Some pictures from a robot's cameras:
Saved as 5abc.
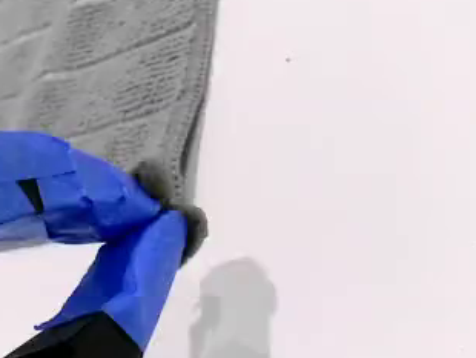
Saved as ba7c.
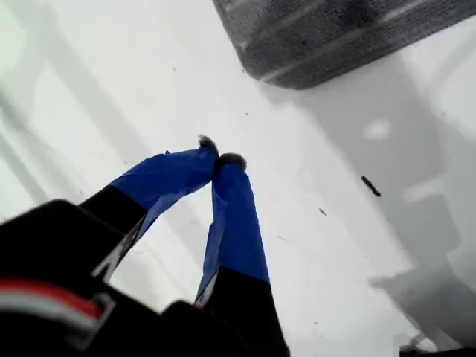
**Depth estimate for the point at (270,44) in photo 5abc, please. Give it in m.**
Approximately 0.180 metres.

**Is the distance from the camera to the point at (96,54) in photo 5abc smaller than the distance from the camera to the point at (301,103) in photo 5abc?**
No

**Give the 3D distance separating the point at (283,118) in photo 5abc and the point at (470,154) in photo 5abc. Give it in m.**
Looks like 0.049 metres.

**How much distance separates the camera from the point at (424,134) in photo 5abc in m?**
I'd estimate 0.144 metres.

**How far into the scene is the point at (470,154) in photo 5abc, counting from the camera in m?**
I'd say 0.136 metres.

